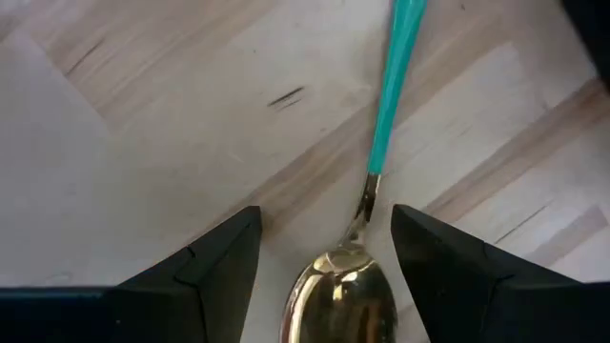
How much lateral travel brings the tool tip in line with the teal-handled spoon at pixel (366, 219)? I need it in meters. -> right: 0.013 m
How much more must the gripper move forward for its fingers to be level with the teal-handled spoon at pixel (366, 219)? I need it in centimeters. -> roughly 0.6 cm
